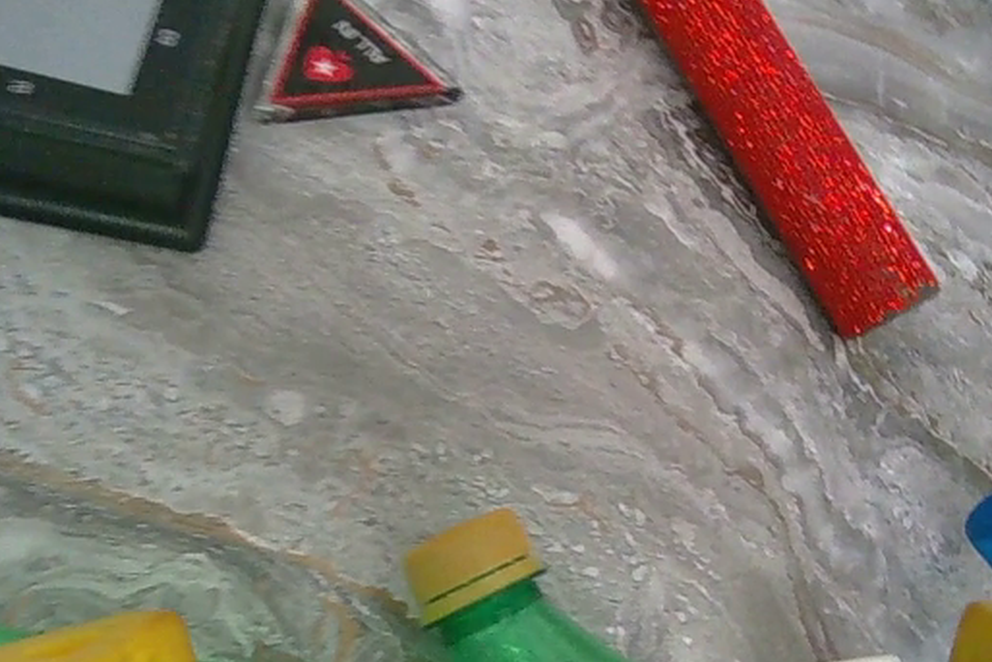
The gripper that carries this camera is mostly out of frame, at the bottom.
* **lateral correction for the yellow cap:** 23 millimetres to the left.
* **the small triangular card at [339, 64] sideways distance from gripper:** 76 millimetres to the left.
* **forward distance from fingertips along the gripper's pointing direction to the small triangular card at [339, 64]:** 199 millimetres.
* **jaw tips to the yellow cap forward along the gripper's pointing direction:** 65 millimetres.
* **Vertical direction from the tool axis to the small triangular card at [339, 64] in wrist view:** Up.
